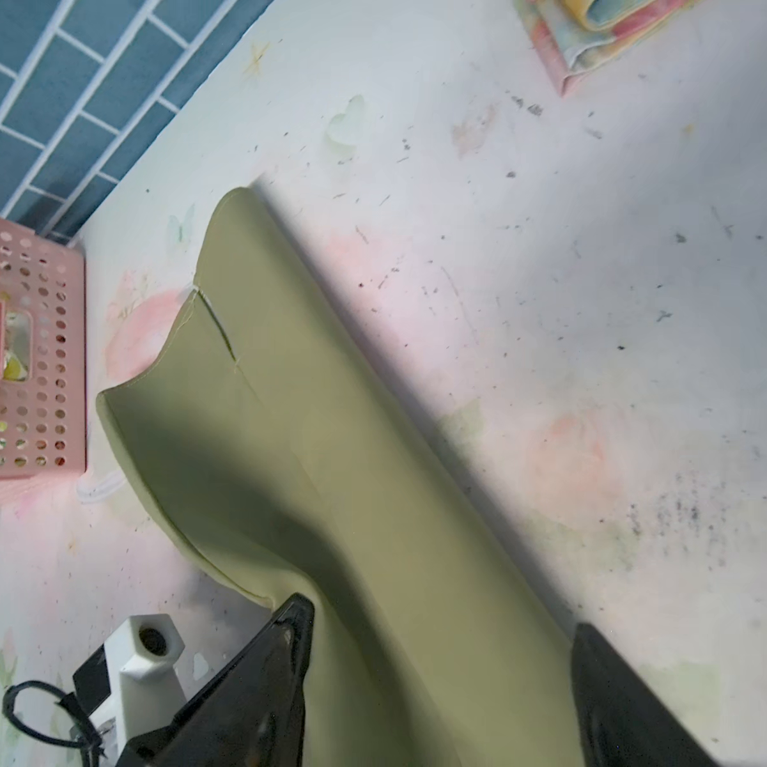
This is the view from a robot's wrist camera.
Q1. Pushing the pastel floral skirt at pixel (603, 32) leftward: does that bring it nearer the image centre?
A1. yes

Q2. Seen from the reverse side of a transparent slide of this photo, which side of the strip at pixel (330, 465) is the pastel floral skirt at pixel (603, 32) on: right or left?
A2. left

